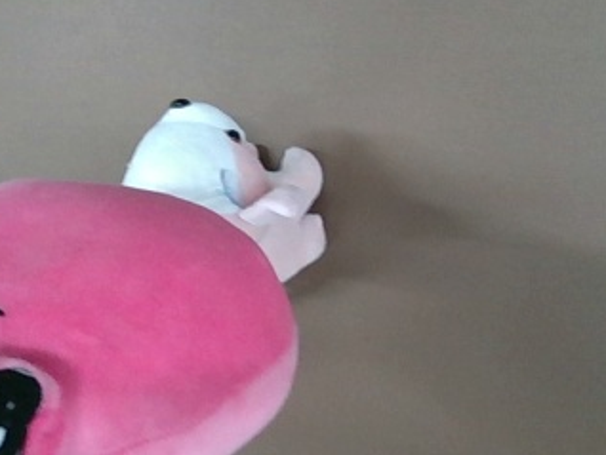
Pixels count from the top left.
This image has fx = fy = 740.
Question: How much distance separates the camera from the surface at 115,155? Answer in inches. Leave out the unit.
Answer: 27.3

Question: the depth at the pink toy at 111,332? Answer in inches. Leave out the unit.
Answer: 10.1

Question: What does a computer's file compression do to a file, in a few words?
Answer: Makes it take less space

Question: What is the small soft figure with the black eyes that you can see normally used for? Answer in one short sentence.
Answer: It is normally used for playing with or cuddling.

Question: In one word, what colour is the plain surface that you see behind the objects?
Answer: Brown

Question: Give me the depth of the surface at 40,400. Answer in inches. Leave out the unit.
Answer: 9.0

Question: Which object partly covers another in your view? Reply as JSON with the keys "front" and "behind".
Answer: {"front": "large bright pink plush", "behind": "small pale blue and pink plush toy"}

